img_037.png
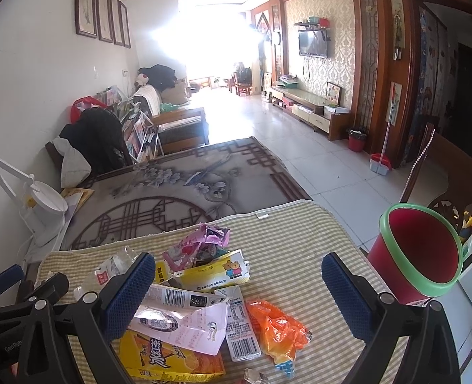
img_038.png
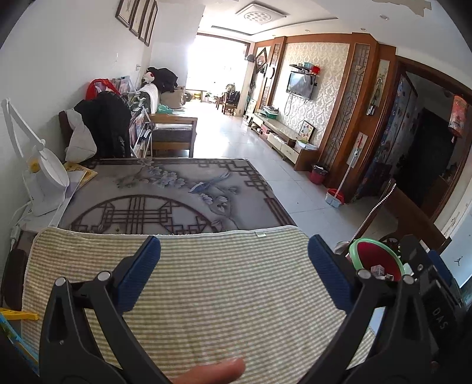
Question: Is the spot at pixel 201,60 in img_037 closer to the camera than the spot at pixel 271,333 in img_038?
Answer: no

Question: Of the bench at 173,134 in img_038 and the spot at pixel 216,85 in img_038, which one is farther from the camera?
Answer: the spot at pixel 216,85 in img_038

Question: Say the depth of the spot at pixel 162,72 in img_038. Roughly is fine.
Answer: around 2.69 m

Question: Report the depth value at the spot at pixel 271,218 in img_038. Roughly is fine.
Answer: around 0.53 m

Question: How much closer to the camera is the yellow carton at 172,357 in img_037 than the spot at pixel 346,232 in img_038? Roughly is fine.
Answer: 1.52 m

